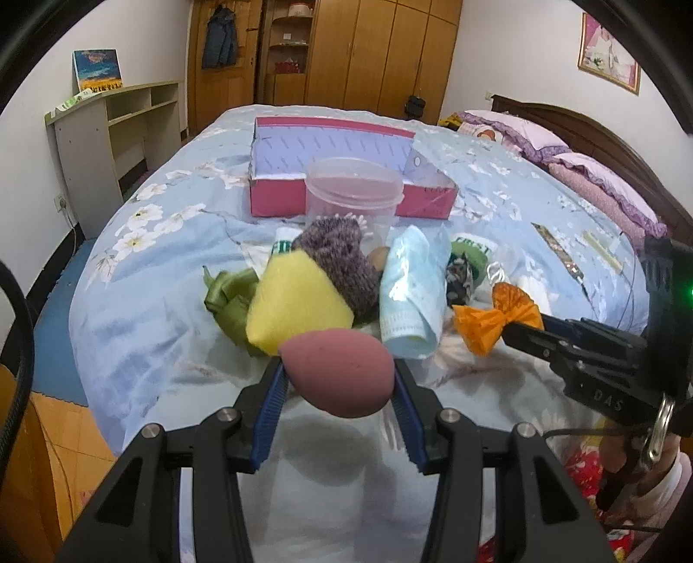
Query: Using a camera-centered coordinate system with x right, y down, z forward, where is the pink sponge egg, in mm?
Result: 2, 29, 98
Query: Where in 3D space is the blue mask pack, relative to the camera? Use the camera axes x right, y down, z forward and give the answer in mm.
Result: 55, -1, 183
Query: What is the position of the yellow sponge in mm, measured from the camera along the axes x right, y down, z forward?
Result: -22, 2, 143
Query: camera frame is x right, y down, z forward. where is the orange pouch, in mm?
Result: 111, 15, 161
